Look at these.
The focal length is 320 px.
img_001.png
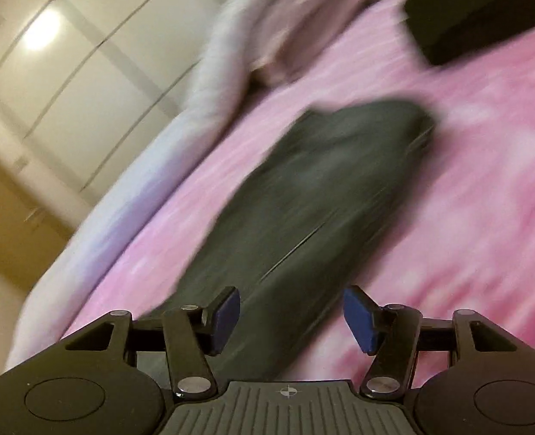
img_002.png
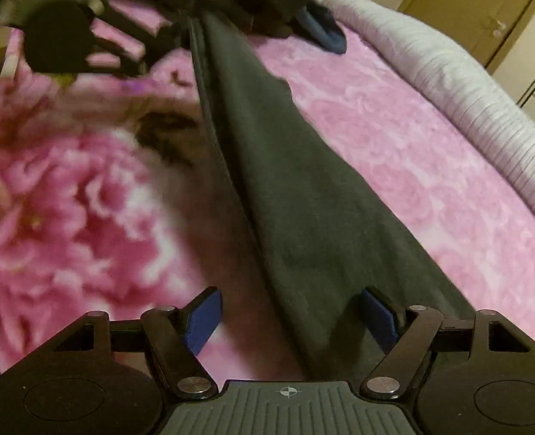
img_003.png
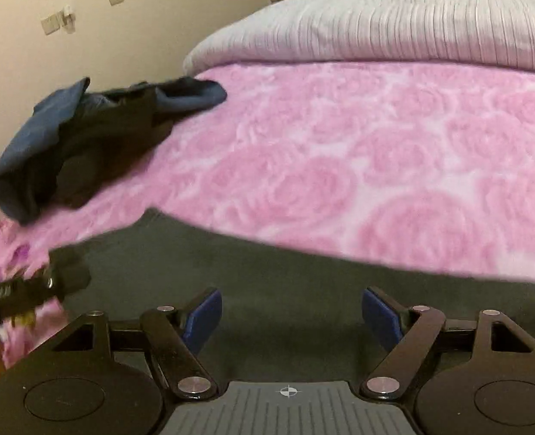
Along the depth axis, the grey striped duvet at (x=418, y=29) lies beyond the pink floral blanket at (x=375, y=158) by 14.9 cm.
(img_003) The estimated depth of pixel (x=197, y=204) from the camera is 34.4 cm.
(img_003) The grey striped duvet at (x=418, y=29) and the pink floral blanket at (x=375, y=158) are 36.0 cm apart.
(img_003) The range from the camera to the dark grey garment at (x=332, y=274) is 21.7 cm.
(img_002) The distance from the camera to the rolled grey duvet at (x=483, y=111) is 56.5 cm.
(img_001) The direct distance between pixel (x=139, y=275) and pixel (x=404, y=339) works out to 66.1 cm.
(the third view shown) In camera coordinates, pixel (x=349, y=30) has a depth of 55.5 cm.
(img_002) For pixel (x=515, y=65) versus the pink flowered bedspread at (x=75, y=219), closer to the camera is the pink flowered bedspread at (x=75, y=219).
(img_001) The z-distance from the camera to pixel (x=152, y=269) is 60.8 cm.
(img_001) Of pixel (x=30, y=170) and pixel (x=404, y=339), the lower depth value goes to pixel (x=404, y=339).
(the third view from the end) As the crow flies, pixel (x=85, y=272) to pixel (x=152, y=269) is 40.1 cm.
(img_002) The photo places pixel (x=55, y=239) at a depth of 15.1 cm.
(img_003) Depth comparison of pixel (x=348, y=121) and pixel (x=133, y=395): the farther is pixel (x=348, y=121).
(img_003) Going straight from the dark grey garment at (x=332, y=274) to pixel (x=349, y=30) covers 55.2 cm.
